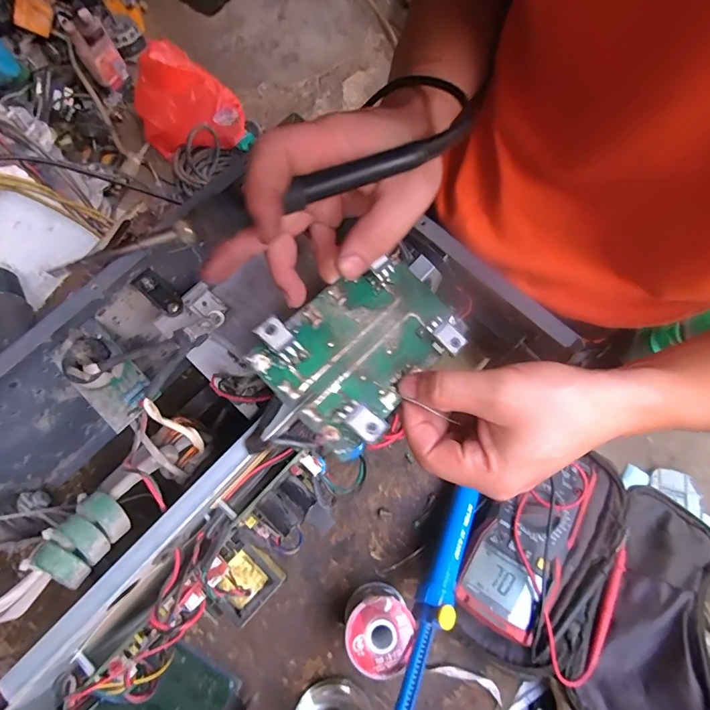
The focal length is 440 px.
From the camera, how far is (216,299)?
37.8 centimetres

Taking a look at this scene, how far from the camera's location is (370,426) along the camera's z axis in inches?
9.75

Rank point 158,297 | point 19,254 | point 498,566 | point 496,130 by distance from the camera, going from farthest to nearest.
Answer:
point 19,254
point 498,566
point 158,297
point 496,130

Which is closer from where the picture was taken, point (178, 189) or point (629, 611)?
point (629, 611)

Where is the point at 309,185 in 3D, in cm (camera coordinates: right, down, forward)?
(-2.3, -8.6, 22.2)

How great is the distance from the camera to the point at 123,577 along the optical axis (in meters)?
0.27

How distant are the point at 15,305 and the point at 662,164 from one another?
2.008 ft

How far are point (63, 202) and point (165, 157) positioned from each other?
1.15m

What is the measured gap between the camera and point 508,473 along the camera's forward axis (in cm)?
23.4

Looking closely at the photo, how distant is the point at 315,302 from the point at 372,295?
4.0 centimetres

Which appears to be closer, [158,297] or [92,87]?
[158,297]

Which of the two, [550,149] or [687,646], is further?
[687,646]

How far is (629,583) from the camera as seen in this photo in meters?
0.45

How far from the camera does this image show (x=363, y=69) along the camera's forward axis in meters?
1.56

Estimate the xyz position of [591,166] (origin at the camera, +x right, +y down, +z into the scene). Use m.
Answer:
(0.152, -0.121, 0.279)

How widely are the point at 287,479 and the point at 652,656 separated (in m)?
0.39

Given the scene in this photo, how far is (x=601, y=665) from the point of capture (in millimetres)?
407

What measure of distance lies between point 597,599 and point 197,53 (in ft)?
6.30

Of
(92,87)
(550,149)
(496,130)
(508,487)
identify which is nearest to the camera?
(508,487)

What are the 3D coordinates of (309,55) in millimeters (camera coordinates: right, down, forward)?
(-166, -1103, 1606)

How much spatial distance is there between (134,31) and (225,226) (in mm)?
1827

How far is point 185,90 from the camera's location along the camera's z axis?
1316 mm

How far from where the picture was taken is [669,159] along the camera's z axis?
0.780ft
